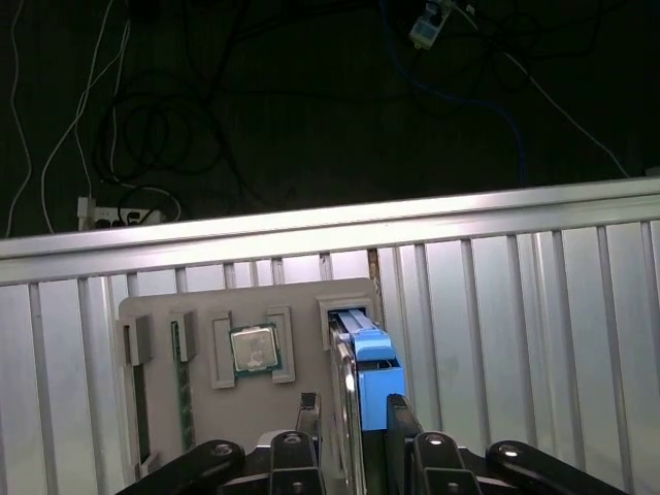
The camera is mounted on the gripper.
Viewed from the camera, which direction does the processor chip at x=255, y=350 move if it trades places with the ribbed metal worktop at x=516, y=310: right or left?

right

If the ribbed metal worktop at x=516, y=310 slid into the processor chip at x=255, y=350, which way would the processor chip at x=255, y=350 get knocked from the camera's view, left or right?

left

